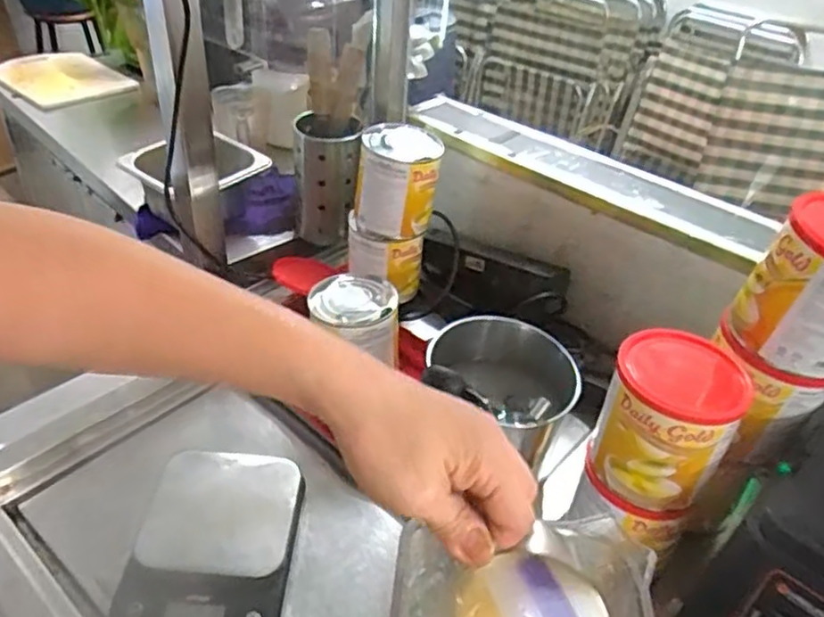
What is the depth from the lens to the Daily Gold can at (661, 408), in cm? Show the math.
Edge pixels: (704, 337), (621, 497)
Physical size across the line of sight ≈ 14.8 cm
Size in pixels = sqrt((704 - 621)^2 + (497 - 337)^2) = 180 px
Focal length ≈ 680 px
Depth = focal length * physical size / size in pixels = 680 * 14.8 / 180 = 55.9 cm
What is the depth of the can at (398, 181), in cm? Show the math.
Edge pixels: (398, 123), (398, 239)
Physical size across the line of sight ≈ 14.5 cm
Size in pixels = 239 - 123 = 116 px
Depth = focal length * physical size / size in pixels = 680 * 14.5 / 116 = 85.0 cm
